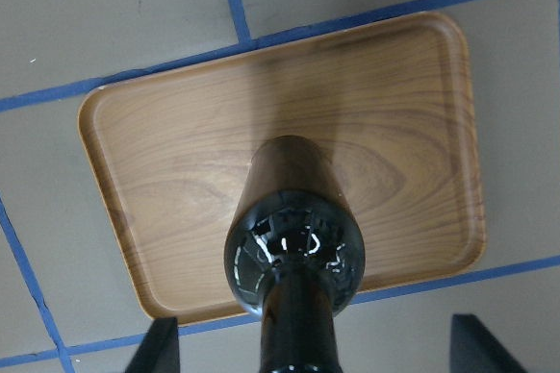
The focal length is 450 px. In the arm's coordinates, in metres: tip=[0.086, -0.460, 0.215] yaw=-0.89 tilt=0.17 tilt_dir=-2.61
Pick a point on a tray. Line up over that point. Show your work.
Tray: pixel (377, 92)
Going straight down, the gripper lands at: (311, 326)
Offset right in the picture ≈ 0.062 m
Offset up in the picture ≈ 0.059 m
Picture right, in the arm's axes = (cos(yaw), sin(yaw)) = (cos(-0.89), sin(-0.89)) = (0.629, -0.777)
Picture up, in the arm's axes = (-sin(yaw), cos(yaw)) = (0.777, 0.629)
Move = offset right · picture right + offset up · picture up = 0.062 · (0.629, -0.777) + 0.059 · (0.777, 0.629) = (0.085, -0.011) m
New position = tip + move = (0.086, -0.460) + (0.085, -0.011) = (0.171, -0.471) m
Length of the move = √(0.085² + (-0.011)²) = 0.086 m
Lined up to begin with (within 0.02 m)? 0.086 ≥ 0.02, so no
